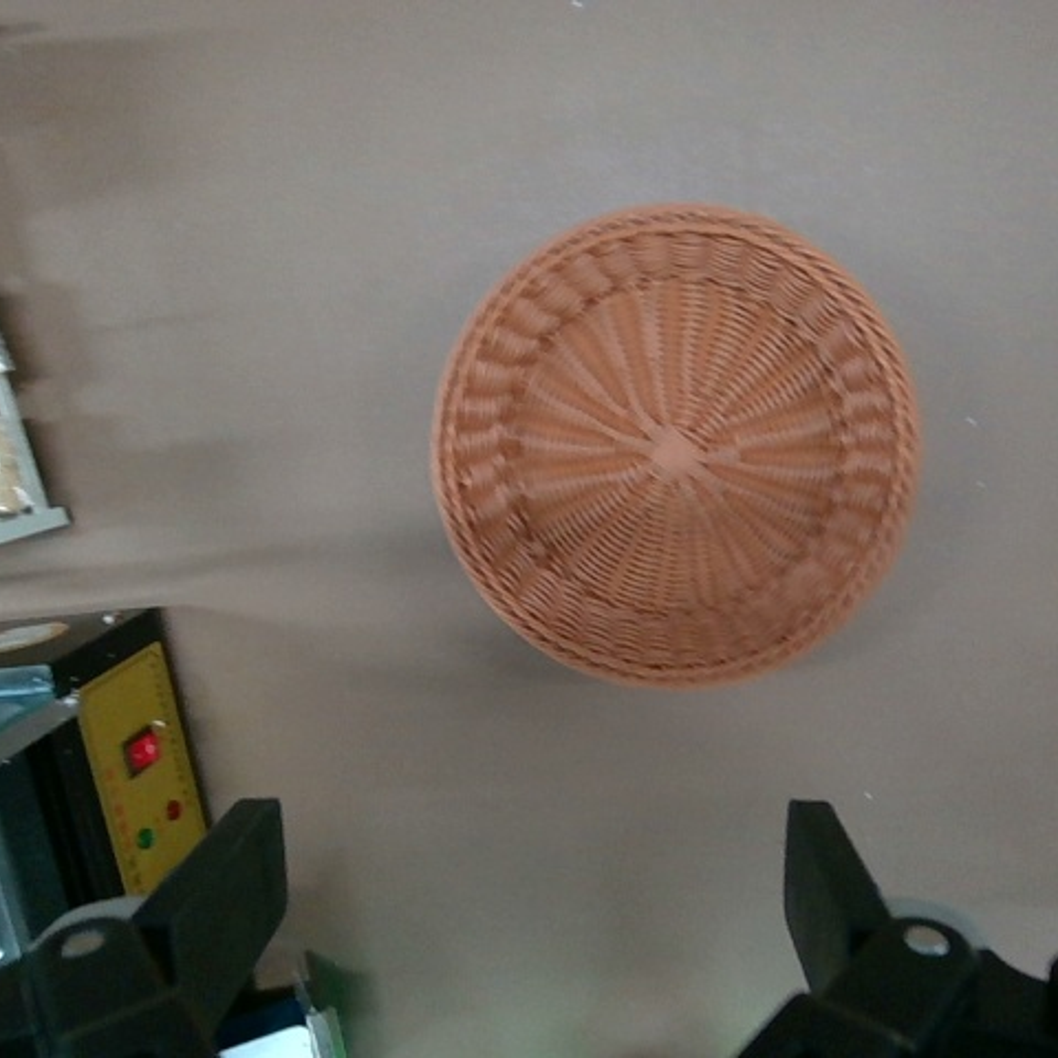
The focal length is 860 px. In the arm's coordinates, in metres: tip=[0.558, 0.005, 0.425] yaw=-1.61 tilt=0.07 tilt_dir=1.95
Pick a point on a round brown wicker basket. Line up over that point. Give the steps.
Round brown wicker basket: at (675, 428)
Spot straight below the gripper: (623, 498)
Gap right in the image ≈ 0.034 m
Gap up in the image ≈ 0.046 m
Image right, in the arm's axes = (cos(yaw), sin(yaw)) = (cos(-1.61), sin(-1.61)) = (-0.039, -0.999)
Image up, in the arm's axes = (-sin(yaw), cos(yaw)) = (0.999, -0.039)
Move = gap right · image right + gap up · image up = 0.034 · (-0.039, -0.999) + 0.046 · (0.999, -0.039) = (0.045, -0.036) m
Goal = tip + move = (0.558, 0.005) + (0.045, -0.036) = (0.603, -0.031) m
Distance to move = √(0.045² + (-0.036)²) = 0.058 m
Already lined up (within 0.02 m)? 0.058 ≥ 0.02, so no
